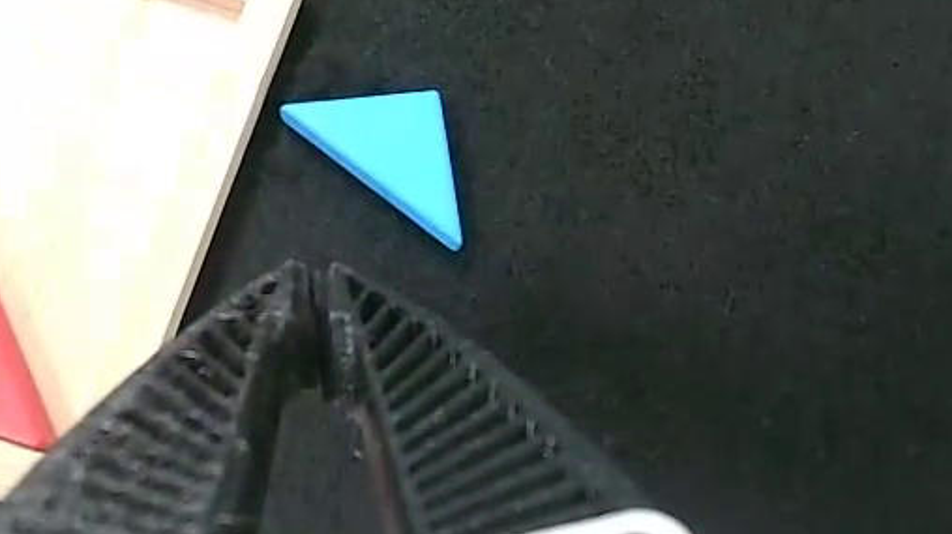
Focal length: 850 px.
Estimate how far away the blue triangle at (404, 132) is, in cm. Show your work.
Actual size ≈ 2.6 cm
Opposite edges: (365, 184), (437, 90)
Apparent size = √((437 − 365)² + (184 − 90)²) = 118 px
Distance from the camera = focal length × actual size / apparent size = 850 × 2.6 / 118 = 18.7 cm
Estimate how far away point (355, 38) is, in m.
0.192
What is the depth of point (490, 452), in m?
0.094
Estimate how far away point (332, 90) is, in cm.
18.8
